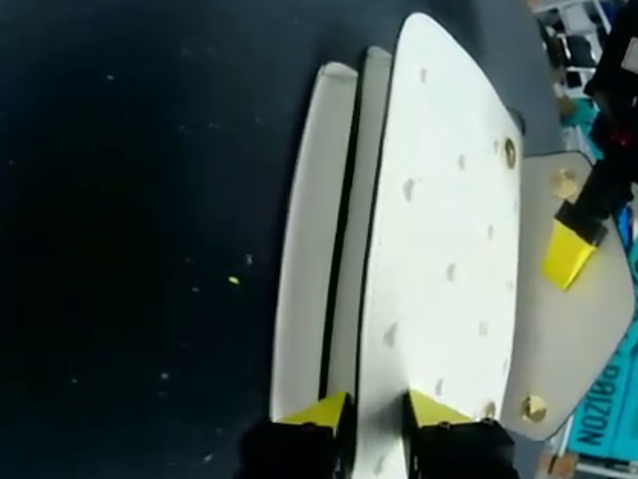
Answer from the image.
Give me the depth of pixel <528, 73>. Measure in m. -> 0.359 m
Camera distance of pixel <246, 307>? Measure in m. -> 0.125 m
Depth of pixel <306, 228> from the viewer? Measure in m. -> 0.140 m
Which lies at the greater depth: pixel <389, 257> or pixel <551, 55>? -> pixel <551, 55>
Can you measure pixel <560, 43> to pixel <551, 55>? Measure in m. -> 0.190 m
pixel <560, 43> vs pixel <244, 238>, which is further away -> pixel <560, 43>
